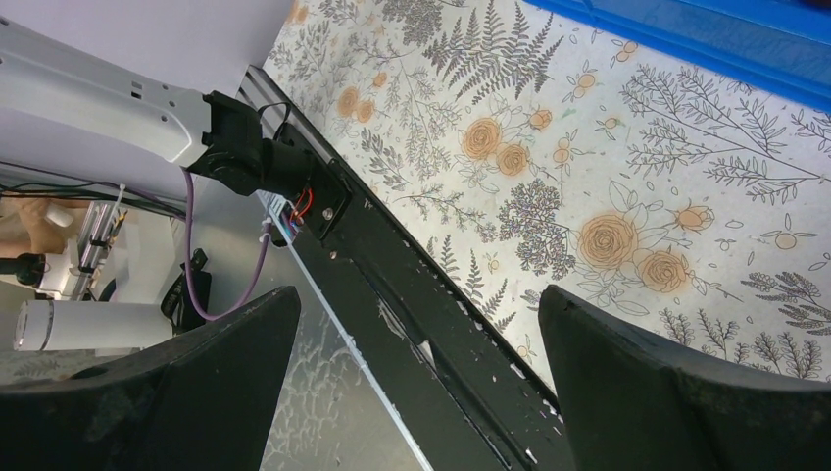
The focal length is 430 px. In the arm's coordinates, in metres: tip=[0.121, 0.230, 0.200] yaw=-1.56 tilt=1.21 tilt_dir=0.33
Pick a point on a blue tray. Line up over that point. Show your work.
Blue tray: at (757, 39)
Going straight down, the gripper lands at: (600, 312)
Gap right in the picture ~ 0.107 m
Gap up in the picture ~ 0.122 m
Picture right, in the arm's axes = (cos(yaw), sin(yaw)) = (cos(-1.56), sin(-1.56)) = (0.011, -1.000)
Picture up, in the arm's axes = (-sin(yaw), cos(yaw)) = (1.000, 0.011)
Move = gap right * picture right + gap up * picture up = 0.107 * (0.011, -1.000) + 0.122 * (1.000, 0.011) = (0.123, -0.106) m
Target = tip + move = (0.121, 0.230) + (0.123, -0.106) = (0.244, 0.124) m
Length of the move = sqrt(0.123**2 + (-0.106)**2) = 0.162 m
Already lined up (within 0.02 m)? 0.162 >= 0.02, so no
